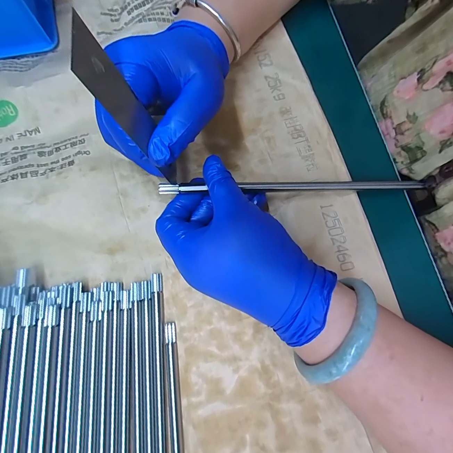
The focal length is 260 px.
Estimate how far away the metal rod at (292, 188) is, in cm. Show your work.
Edges: (157, 188), (427, 186)
Actual size ≈ 20.8 cm
Apparent size = √((427 - 157)² + (188 - 186)²) = 270 px
Depth = focal length · actual size / apparent size = 260 · 20.8 / 270 = 20.0 cm
